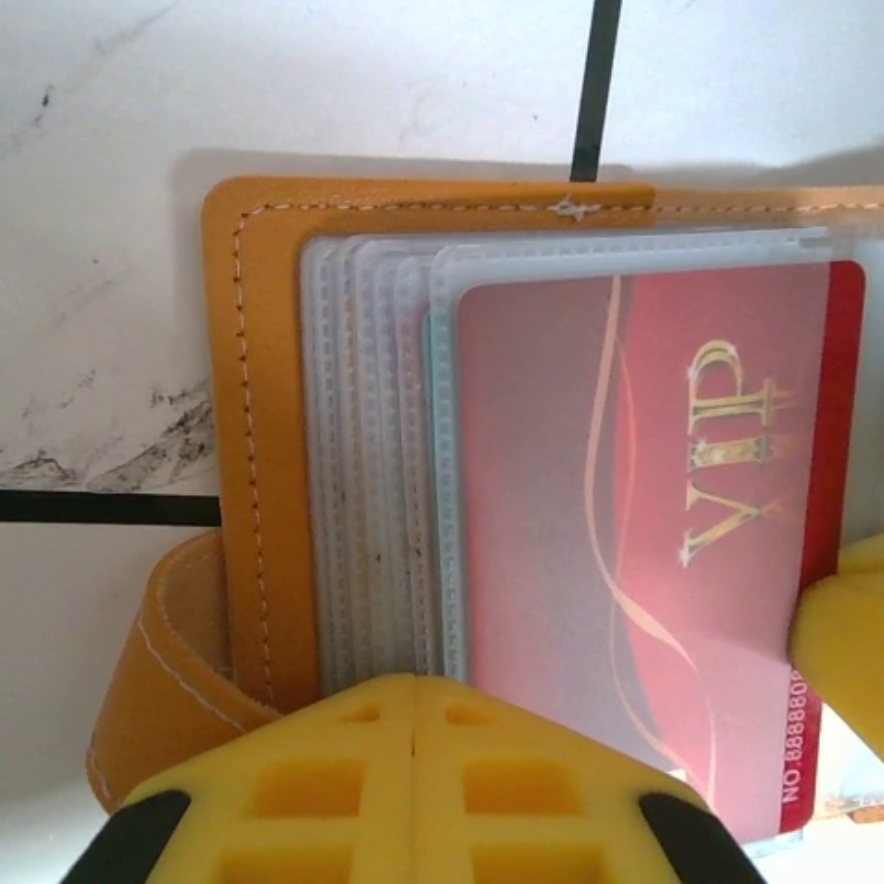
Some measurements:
1. Is the card holder at column 251, row 369 sitting left or right of the red card at column 647, row 535 in the photo?
left
2. The card holder at column 251, row 369 remains still. In the picture, must the red card at column 647, row 535 travel down or up to get to it?
up
